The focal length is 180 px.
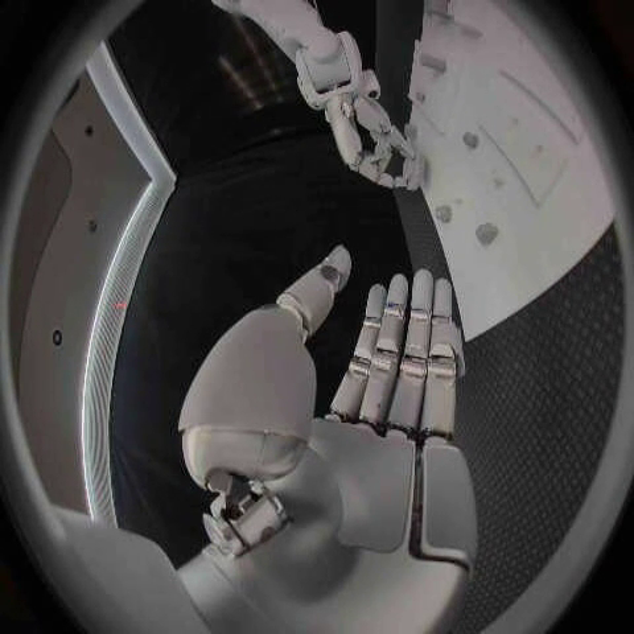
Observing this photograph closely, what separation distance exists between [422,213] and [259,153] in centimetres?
152.3

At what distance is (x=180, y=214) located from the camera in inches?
43.04

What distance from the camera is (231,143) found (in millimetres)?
1234

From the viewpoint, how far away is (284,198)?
96.9cm

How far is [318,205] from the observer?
0.916 metres

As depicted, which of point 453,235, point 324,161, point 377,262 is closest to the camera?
point 453,235

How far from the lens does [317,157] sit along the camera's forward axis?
43.90 inches

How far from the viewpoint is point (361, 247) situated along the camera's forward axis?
0.780 metres

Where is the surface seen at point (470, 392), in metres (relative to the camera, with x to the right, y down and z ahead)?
(0.211, 0.085, 0.193)

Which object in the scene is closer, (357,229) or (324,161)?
(357,229)

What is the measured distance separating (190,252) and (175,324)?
39.0cm

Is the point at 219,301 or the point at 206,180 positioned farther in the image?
the point at 206,180

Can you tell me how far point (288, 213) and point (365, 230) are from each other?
42.4cm

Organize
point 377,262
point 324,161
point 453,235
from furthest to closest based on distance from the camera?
point 324,161
point 377,262
point 453,235

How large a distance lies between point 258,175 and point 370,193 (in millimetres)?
823

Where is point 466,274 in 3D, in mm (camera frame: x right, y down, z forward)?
(203, -48, 199)

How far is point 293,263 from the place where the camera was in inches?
31.33

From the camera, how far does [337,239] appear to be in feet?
2.674

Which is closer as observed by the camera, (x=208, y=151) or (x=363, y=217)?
(x=363, y=217)

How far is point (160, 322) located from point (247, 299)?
562 mm

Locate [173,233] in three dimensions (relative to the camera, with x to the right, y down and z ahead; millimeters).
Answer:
(-1103, -505, 1017)

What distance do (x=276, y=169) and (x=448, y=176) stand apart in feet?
4.076

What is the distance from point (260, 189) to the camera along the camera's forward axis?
1039 millimetres
